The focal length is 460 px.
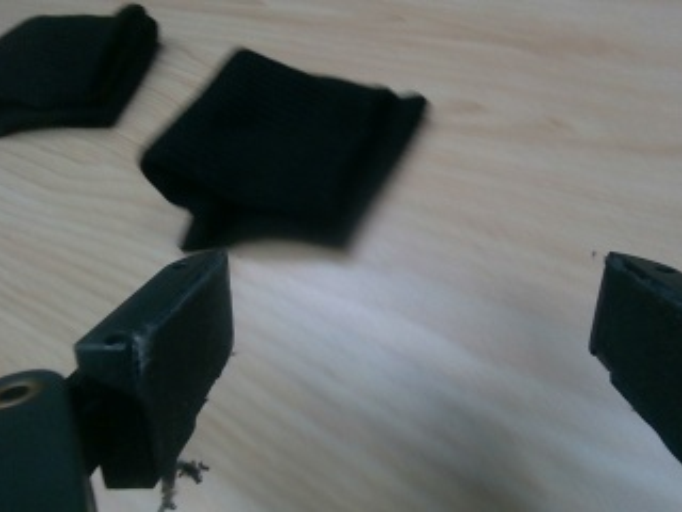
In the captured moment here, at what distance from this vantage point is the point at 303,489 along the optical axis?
129mm

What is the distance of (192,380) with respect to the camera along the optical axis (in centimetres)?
8.1

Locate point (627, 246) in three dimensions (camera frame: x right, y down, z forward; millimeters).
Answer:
(99, -3, 155)

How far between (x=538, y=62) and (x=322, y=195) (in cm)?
13.7

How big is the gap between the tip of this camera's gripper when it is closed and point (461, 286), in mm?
52

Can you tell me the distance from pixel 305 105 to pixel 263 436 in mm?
127

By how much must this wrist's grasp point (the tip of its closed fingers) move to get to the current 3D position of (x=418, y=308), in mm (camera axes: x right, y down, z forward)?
(11, 11, 43)

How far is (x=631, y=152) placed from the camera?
0.584 ft

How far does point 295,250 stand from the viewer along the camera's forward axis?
178mm

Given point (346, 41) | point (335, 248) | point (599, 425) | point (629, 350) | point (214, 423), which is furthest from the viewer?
point (346, 41)

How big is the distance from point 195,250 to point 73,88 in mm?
124

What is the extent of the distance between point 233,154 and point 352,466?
0.395ft

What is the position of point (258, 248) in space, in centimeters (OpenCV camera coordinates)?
(-3.1, -0.3, 18.2)

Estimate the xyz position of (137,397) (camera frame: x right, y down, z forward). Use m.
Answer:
(-0.028, 0.020, 0.067)

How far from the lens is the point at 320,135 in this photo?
182mm

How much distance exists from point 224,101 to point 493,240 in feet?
0.398

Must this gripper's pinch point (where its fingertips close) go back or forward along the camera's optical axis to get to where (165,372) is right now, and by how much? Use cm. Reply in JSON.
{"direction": "back", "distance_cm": 4.0}

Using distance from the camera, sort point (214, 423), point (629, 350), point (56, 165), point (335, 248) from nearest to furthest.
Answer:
point (629, 350)
point (214, 423)
point (335, 248)
point (56, 165)

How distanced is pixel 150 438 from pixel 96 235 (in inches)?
6.18

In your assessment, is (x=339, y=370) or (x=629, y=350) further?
(x=339, y=370)

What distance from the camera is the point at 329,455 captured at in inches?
5.24

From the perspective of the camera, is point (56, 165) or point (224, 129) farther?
point (56, 165)

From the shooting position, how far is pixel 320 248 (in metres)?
0.177

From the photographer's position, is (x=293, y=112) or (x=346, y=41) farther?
(x=346, y=41)

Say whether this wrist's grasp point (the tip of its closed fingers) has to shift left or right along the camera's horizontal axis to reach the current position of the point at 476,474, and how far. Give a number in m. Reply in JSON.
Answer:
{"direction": "right", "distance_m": 0.022}

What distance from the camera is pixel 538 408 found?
0.426 ft

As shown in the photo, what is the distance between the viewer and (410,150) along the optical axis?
199 millimetres
